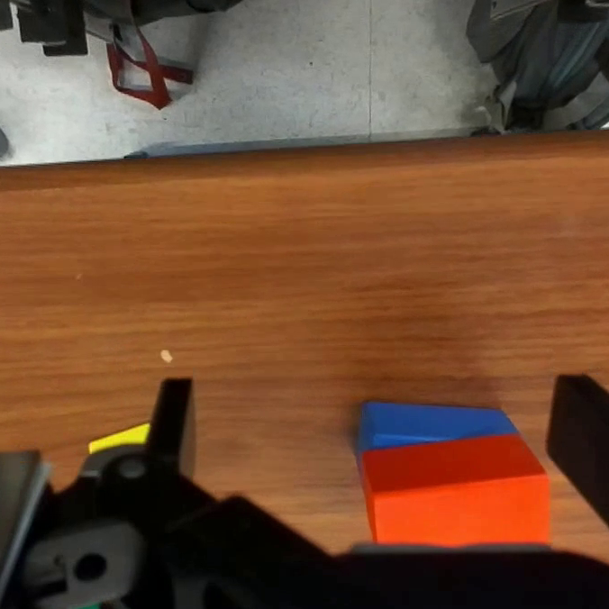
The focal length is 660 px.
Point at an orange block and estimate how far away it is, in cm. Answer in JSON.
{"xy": [459, 496], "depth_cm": 23.3}
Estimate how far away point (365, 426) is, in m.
0.277
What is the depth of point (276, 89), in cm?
99.1
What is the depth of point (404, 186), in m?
0.259
